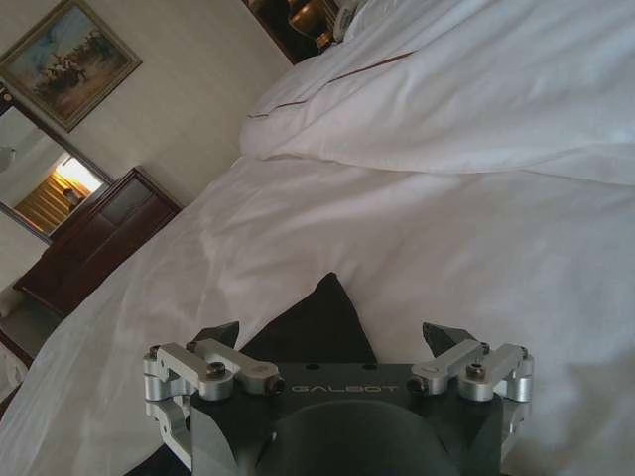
Prompt: I need to know if the surface at (99, 17) is closer than 210 centimetres to the camera. Write 1 for yes and 0 for no.
Response: 0

Prompt: Estimate the camera's range to the surface at (517, 74). Measure in cm. Roughly is fine. Don't use digits.
Response: thirty centimetres

Prompt: Depth reading at the surface at (260, 14), in cm? Roughly is fine. Don't use digits.
Response: three hundred seventeen centimetres

Prompt: Camera-to-surface at (595, 23) range, in cm? Roughly is fine. Don't use digits.
Response: twenty-five centimetres

Prompt: which is nearer, the surface at (398, 89) or the surface at (323, 135)
Response: the surface at (398, 89)

Prompt: The surface at (551, 44): less than 60 centimetres from camera? Write 1 for yes and 0 for no.
Response: 1

